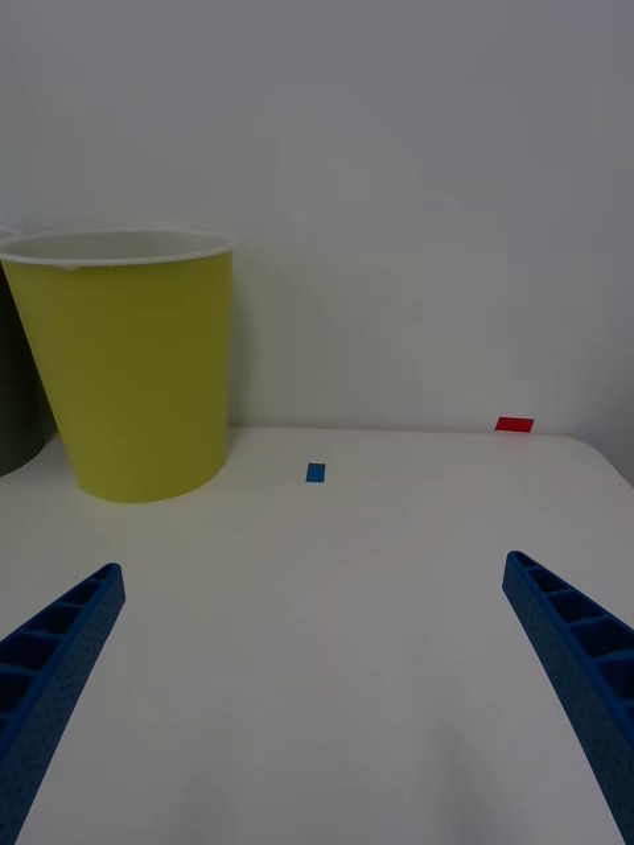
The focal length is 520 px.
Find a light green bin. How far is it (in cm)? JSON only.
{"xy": [132, 369], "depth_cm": 42.8}
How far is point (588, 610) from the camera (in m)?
0.121
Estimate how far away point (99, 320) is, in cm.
40.2
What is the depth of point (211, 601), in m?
0.384
